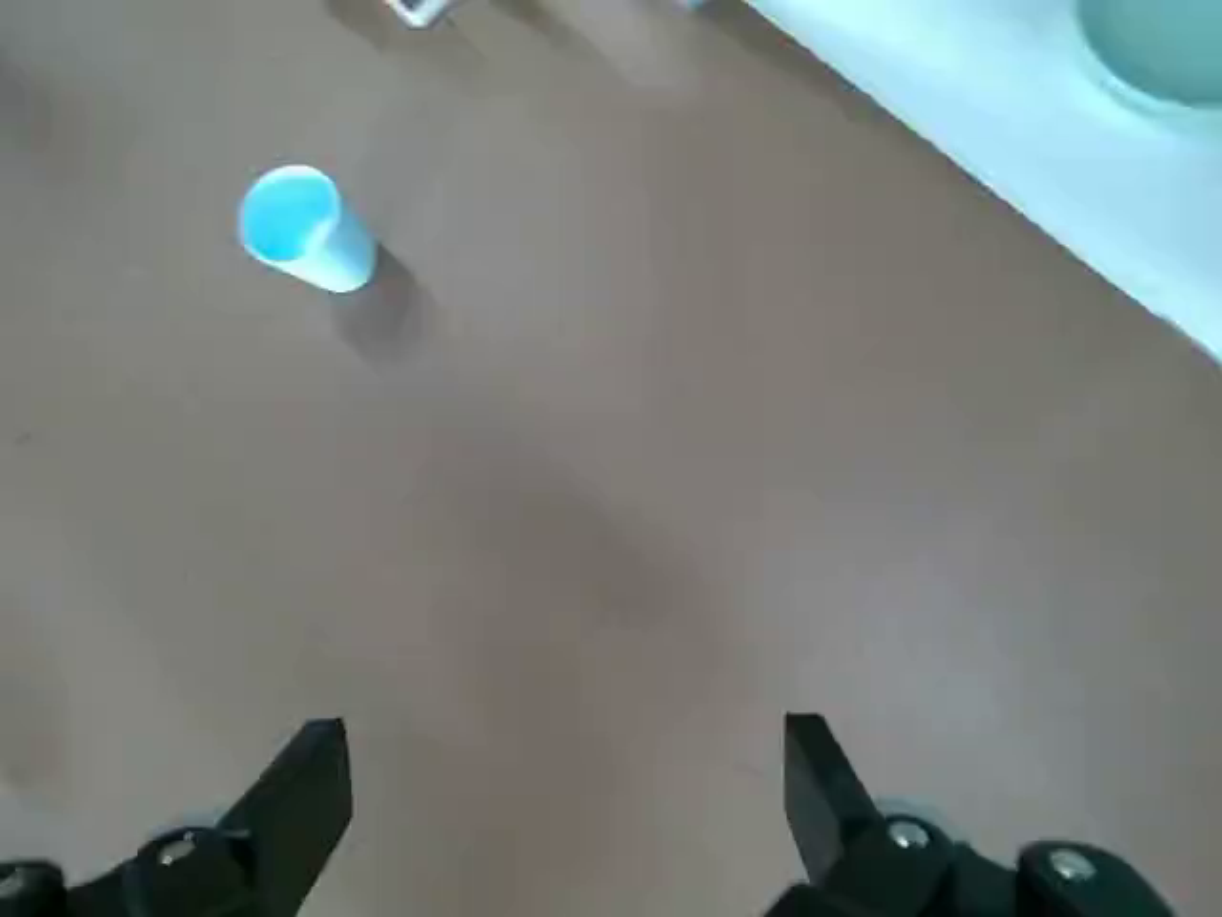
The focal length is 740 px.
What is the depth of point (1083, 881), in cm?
8.6
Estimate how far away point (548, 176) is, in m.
0.597
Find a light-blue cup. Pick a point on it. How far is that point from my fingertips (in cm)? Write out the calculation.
Where the fingertips would meet: at (573, 721), depth ≈ 15.6 cm
Light-blue cup: at (298, 228), depth ≈ 57.6 cm
Ahead = object depth − fingertip depth = 57.6 − 15.6 = 42.0 cm
Right of the fingertips ≈ -23.8 cm
Down from the fingertips ≈ -23.8 cm
Total distance = √(ahead² + right² + down²) = √(42.0² + (-23.8)² + (-23.8)²) = 53.8 cm
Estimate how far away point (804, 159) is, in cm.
56.1
